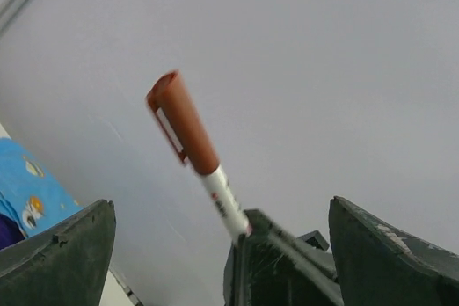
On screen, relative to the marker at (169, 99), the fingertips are lower.
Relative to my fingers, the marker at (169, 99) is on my left.
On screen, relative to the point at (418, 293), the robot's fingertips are higher.
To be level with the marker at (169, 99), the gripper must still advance 1.8 centimeters.
